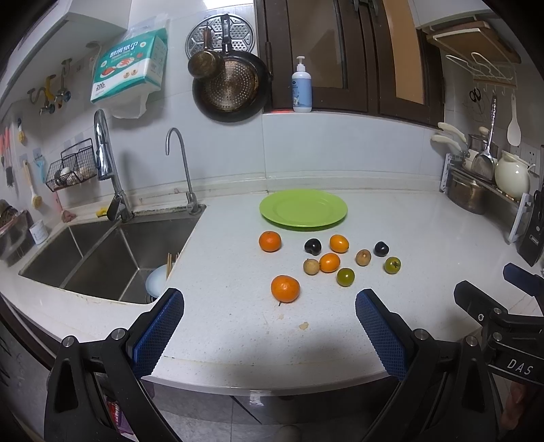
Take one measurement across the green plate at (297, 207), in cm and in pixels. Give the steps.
Actual size ≈ 21.7 cm
Edge pixels: (259, 208), (347, 208)
Apparent size = 347 - 259 = 88 px
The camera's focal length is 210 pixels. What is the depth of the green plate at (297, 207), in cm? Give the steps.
Depth = focal length * actual size / apparent size = 210 * 21.7 / 88 = 51.8 cm
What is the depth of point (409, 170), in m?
0.622
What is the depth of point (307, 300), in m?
0.285
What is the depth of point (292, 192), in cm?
58.9
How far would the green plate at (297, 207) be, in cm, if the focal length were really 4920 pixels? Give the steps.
Depth = focal length * actual size / apparent size = 4920 * 21.7 / 88 = 1213.2 cm
